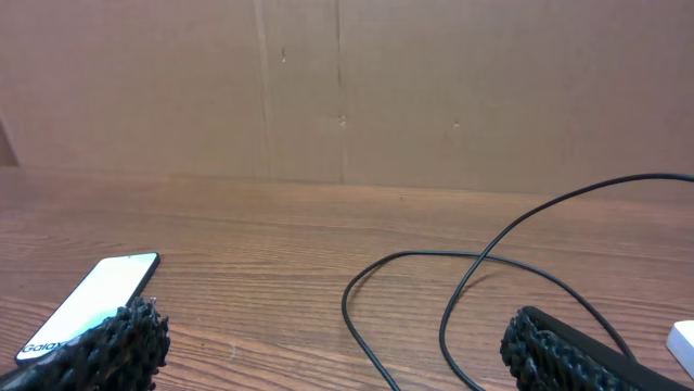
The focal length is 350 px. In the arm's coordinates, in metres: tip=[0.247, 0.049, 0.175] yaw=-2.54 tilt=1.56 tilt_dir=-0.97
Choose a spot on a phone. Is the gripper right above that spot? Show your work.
Phone: at (114, 282)
Spot straight below the gripper: below the picture
Gap right in the picture ≈ -0.274 m
Gap up in the picture ≈ 0.249 m
Picture right, in the arm's axes = (cos(yaw), sin(yaw)) = (cos(-2.54), sin(-2.54)) = (-0.824, -0.566)
Picture up, in the arm's axes = (-sin(yaw), cos(yaw)) = (0.566, -0.824)
Move = gap right * picture right + gap up * picture up = -0.274 * (-0.824, -0.566) + 0.249 * (0.566, -0.824) = (0.367, -0.050) m
Target = tip + move = (0.247, 0.049) + (0.367, -0.050) = (0.614, -0.001) m
Length of the move = sqrt(0.367^2 + (-0.050)^2) = 0.370 m
Lined up (within 0.02 m)? 0.370 >= 0.02, so no
